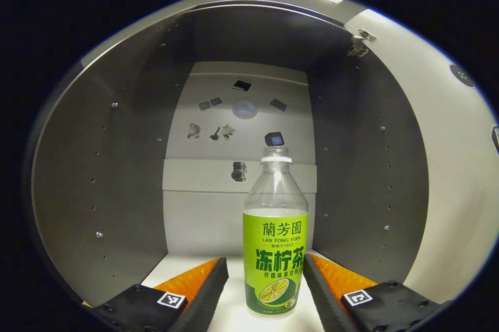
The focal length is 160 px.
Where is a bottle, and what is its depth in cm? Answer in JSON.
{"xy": [275, 214], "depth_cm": 11.7}
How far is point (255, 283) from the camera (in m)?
0.119
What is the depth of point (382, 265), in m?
0.175
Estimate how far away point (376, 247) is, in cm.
19.8
